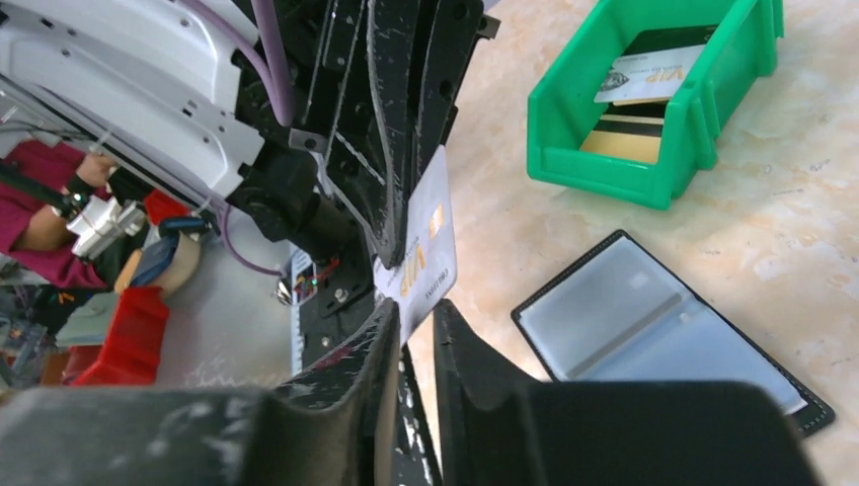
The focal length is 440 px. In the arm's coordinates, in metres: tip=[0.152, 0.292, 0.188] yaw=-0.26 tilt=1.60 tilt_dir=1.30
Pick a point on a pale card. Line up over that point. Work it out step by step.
Pale card: pixel (426, 249)
Spot straight below the gripper: (418, 306)
Offset right in the picture ≈ 0.011 m
Offset up in the picture ≈ 0.012 m
Picture right, in the arm's axes = (cos(yaw), sin(yaw)) = (cos(-0.26), sin(-0.26)) = (0.966, -0.257)
Picture up, in the arm's axes = (-sin(yaw), cos(yaw)) = (0.257, 0.966)
Move = offset right × picture right + offset up × picture up = 0.011 × (0.966, -0.257) + 0.012 × (0.257, 0.966) = (0.014, 0.009) m
New position = tip + move = (0.152, 0.292) + (0.014, 0.009) = (0.166, 0.301) m
Distance to move = √(0.014² + 0.009²) = 0.017 m
Lined up to begin with (within 0.02 m)? 0.017 < 0.02, so yes
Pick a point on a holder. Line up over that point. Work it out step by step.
Holder: pixel (658, 324)
Spot straight below the gripper: (418, 306)
Offset right in the picture ≈ 0.065 m
Offset up in the picture ≈ 0.057 m (measured parallel to the ground, though from here the point appears below the landing spot)
Picture right, in the arm's axes = (cos(yaw), sin(yaw)) = (cos(-0.26), sin(-0.26)) = (0.966, -0.257)
Picture up, in the arm's axes = (-sin(yaw), cos(yaw)) = (0.257, 0.966)
Move = offset right × picture right + offset up × picture up = 0.065 × (0.966, -0.257) + 0.057 × (0.257, 0.966) = (0.077, 0.038) m
New position = tip + move = (0.152, 0.292) + (0.077, 0.038) = (0.229, 0.330) m
Distance to move = √(0.077² + 0.038²) = 0.086 m
Lined up to begin with (within 0.02 m)? 0.086 ≥ 0.02, so no
